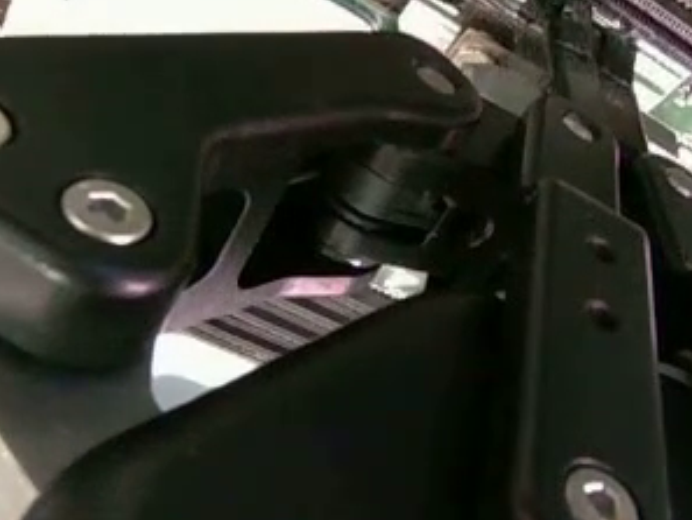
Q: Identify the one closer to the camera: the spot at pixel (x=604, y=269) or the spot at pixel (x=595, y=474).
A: spot at pixel (x=595, y=474)
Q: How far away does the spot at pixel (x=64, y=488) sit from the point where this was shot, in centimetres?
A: 6.5
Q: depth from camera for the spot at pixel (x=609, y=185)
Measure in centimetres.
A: 11.5
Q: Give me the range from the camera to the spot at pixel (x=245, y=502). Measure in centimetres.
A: 6.6
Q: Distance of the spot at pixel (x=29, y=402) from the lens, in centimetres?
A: 7.6
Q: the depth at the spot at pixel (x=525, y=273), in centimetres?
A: 9.0
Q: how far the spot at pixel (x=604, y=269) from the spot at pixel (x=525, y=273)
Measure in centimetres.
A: 0.9
